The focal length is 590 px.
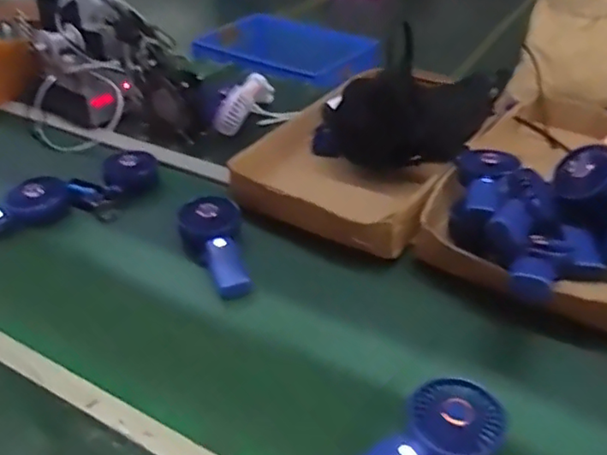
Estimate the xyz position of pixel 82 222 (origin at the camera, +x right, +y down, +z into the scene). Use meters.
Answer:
(-0.320, -0.007, 0.847)

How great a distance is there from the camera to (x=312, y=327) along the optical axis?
74.1 centimetres

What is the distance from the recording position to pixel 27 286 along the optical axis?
801 mm

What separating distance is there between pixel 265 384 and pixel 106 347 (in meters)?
0.214

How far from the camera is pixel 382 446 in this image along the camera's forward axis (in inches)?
20.99

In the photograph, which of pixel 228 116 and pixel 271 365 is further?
pixel 228 116

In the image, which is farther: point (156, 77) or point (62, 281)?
point (156, 77)

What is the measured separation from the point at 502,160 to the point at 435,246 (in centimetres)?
19.6

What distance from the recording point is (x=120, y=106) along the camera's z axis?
1058mm

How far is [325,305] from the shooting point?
76.5cm

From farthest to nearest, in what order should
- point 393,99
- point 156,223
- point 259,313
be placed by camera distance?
point 393,99 > point 156,223 > point 259,313

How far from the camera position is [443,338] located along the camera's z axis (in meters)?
0.729

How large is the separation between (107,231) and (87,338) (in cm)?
15.8

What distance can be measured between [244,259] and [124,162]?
11.24 inches

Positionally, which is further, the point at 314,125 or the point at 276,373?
the point at 314,125

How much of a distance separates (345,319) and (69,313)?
36.5 centimetres

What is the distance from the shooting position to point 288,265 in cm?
79.6

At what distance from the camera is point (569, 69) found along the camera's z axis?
1903 millimetres

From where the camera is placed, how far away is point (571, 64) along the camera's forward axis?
1.896 meters

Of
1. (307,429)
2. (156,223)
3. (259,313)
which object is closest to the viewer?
(307,429)

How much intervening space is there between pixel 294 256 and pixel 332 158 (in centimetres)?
26.6

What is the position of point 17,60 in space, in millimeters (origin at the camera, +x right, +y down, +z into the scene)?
(-566, -331, 1155)

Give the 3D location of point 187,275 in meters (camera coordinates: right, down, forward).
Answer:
(-0.155, 0.064, 0.781)
